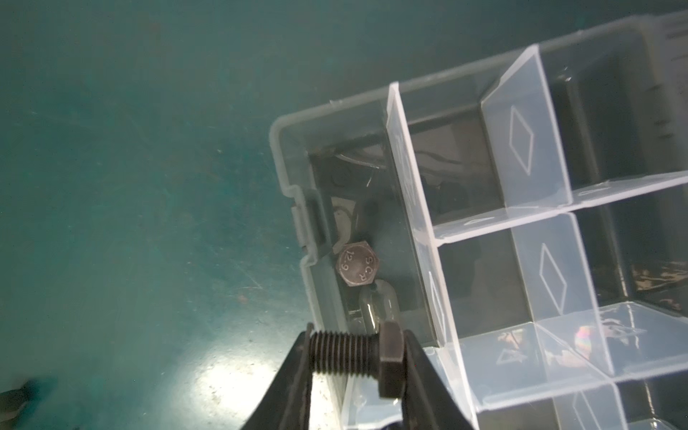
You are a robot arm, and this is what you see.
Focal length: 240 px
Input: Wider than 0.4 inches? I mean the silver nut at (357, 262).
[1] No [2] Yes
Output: [2]
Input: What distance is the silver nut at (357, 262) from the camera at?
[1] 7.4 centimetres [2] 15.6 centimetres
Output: [2]
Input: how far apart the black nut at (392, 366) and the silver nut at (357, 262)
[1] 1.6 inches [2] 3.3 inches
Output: [2]
